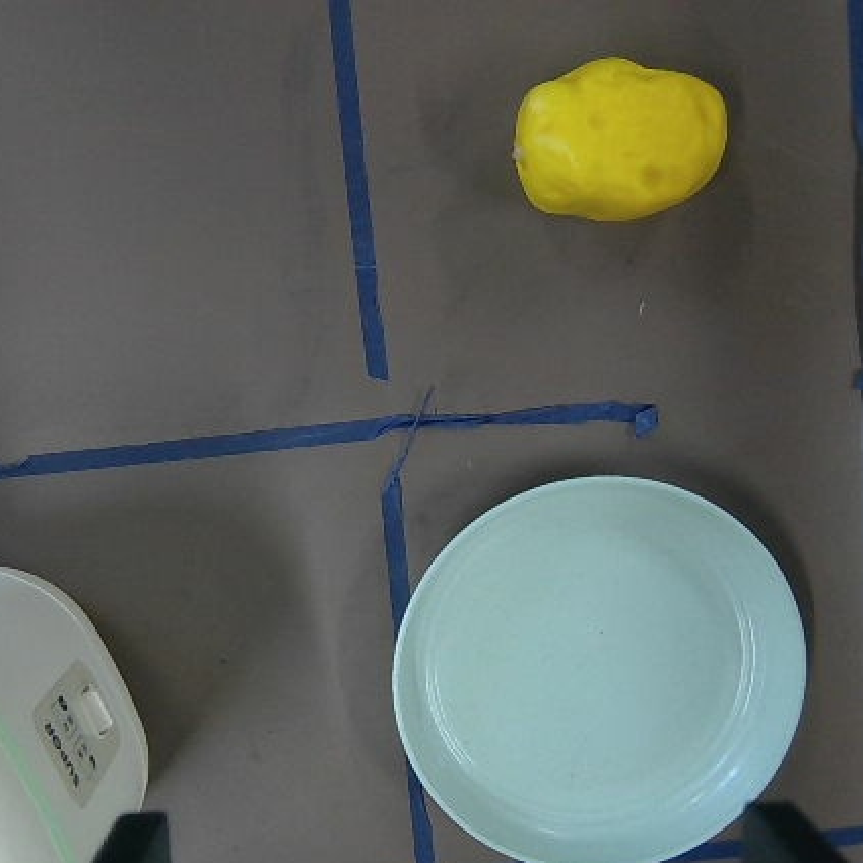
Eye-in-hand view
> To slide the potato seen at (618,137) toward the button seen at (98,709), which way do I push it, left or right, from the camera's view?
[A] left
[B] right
A
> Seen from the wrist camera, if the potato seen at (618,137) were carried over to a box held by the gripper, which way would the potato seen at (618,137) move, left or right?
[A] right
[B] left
B
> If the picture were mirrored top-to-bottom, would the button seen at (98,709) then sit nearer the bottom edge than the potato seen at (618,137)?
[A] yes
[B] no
B
